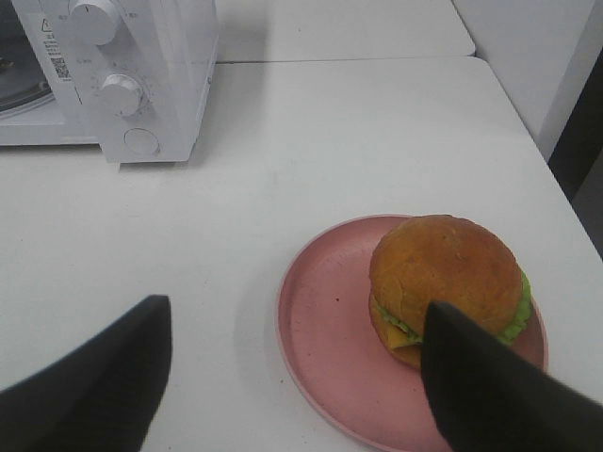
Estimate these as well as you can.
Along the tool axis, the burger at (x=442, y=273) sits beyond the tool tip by 12.8cm.
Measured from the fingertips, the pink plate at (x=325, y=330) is 26.4cm away.
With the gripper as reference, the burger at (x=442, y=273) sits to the right.
